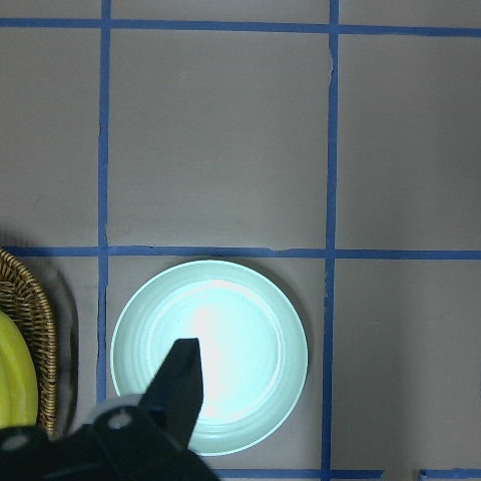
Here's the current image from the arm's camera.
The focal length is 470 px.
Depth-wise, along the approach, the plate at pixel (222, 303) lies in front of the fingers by 31 cm.
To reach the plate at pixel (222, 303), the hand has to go left.
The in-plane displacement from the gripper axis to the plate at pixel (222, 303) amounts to 11 cm to the left and 10 cm down.
